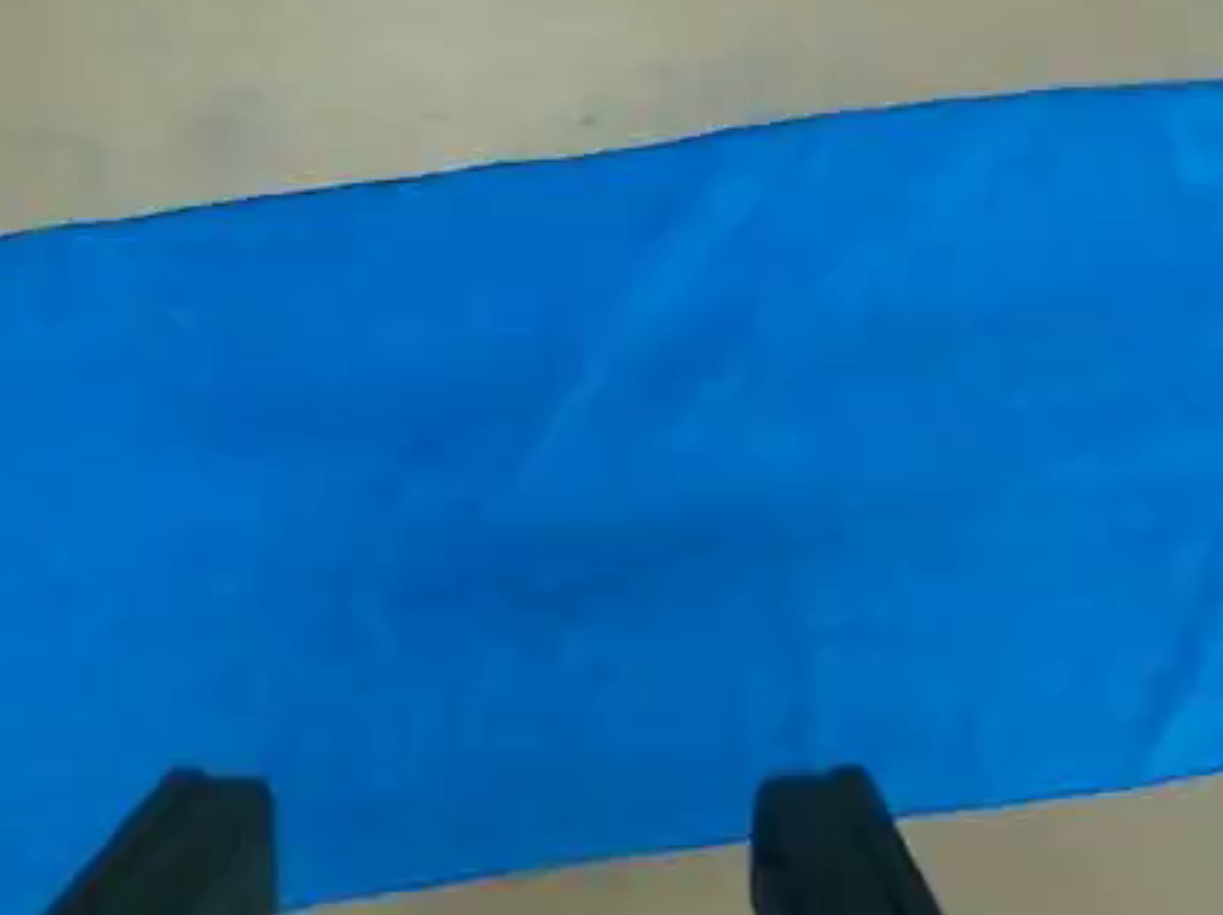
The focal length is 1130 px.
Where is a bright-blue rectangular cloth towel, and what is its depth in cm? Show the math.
Pixel: (501, 498)
Edges: (461, 173), (560, 864)
Size in the image = √((560 - 461)² + (864 - 173)²) = 698 px
True size ≈ 33.9 cm
Depth = focal length · true size / size in the image = 1130 · 33.9 / 698 = 54.9 cm
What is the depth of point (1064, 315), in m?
0.52
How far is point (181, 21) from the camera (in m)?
0.47
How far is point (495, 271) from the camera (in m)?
0.50
